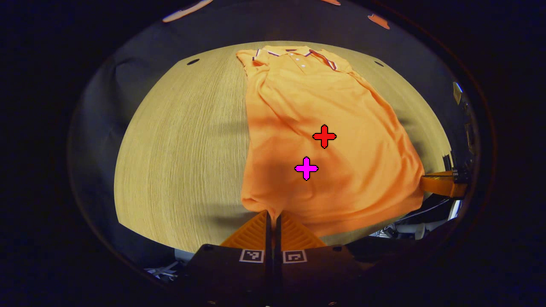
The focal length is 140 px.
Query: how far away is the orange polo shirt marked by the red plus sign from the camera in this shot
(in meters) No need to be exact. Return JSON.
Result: {"answer_m": 0.17}
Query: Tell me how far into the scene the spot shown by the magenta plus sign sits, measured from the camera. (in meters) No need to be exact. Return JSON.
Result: {"answer_m": 0.16}
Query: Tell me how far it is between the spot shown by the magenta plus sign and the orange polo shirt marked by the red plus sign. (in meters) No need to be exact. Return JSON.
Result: {"answer_m": 0.06}
